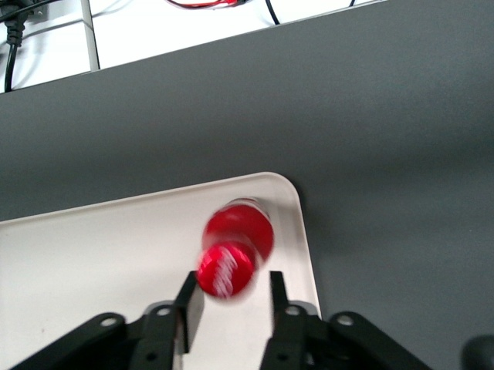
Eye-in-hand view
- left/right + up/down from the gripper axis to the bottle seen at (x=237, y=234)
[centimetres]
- Shift 0.2 centimetres to the right and 2.5 centimetres up.
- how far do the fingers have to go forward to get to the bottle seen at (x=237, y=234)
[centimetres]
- Looks like 1.2 centimetres.
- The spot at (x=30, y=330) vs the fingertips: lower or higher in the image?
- In the image, the spot at (x=30, y=330) appears lower than the fingertips.
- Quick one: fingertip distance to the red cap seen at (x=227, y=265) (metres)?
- That's about 0.023 metres.
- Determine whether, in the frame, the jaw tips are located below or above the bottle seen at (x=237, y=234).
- The jaw tips appear below the bottle seen at (x=237, y=234) in the frame.
